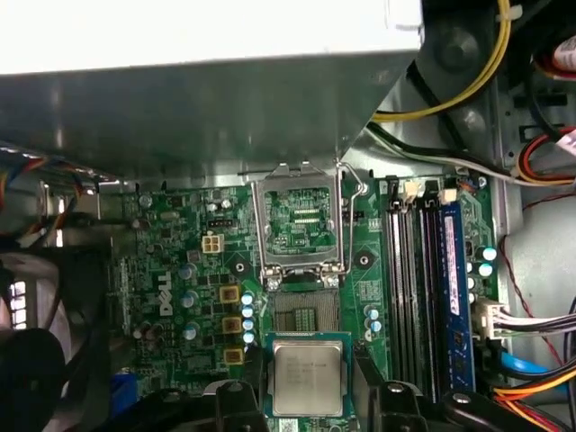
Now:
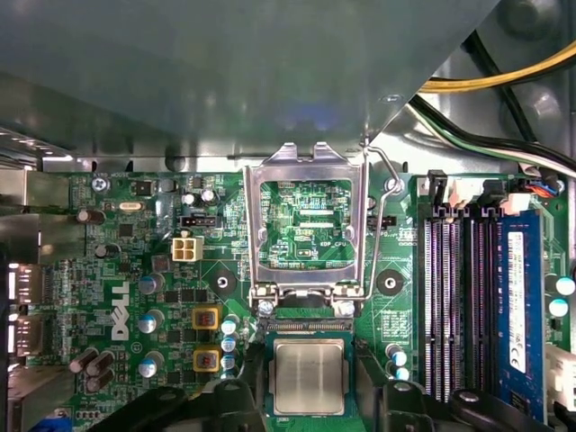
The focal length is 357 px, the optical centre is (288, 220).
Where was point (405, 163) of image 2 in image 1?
[371, 170]
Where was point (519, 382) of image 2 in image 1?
[457, 322]
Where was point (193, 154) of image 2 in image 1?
[211, 173]
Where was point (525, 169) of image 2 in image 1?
[457, 170]
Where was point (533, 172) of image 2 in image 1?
[464, 172]
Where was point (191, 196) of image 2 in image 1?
[213, 205]
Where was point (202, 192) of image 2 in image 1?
[221, 201]
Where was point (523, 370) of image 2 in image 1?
[458, 313]
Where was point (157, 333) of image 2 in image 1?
[193, 308]
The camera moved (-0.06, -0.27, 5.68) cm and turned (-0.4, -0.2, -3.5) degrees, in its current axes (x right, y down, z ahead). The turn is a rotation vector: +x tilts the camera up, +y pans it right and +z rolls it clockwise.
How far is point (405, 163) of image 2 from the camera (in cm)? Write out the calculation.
Match in image 1: (371, 170)
Lens distortion: small
Without the rotation = (371, 170) rotated by (0.4, 0.2, 3.5) degrees = (375, 173)
Disparity in x = 375 - 405 = -30 px
Pixels from centre = 375 - 288 = 87 px
Depth = (focal length · move right - pixels from centre · move ahead) / disparity = (357 · (-0.06) - 87 · 5.68) / (-30) = (-21.42 - 494.16) / (-30) = -515.58 / (-30) = 17.2 cm
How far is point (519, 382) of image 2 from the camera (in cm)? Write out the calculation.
Match in image 1: (457, 322)
Lens distortion: small
Without the rotation = (457, 322) rotated by (0.4, 0.2, 3.5) degrees = (452, 330)
Disparity in x = 452 - 519 = -67 px
Pixels from centre = 452 - 288 = 164 px
Depth = (focal length · move right - pixels from centre · move ahead) / disparity = (357 · (-0.06) - 164 · 5.68) / (-67) = (-21.42 - 931.52) / (-67) = -952.94 / (-67) = 14.2 cm
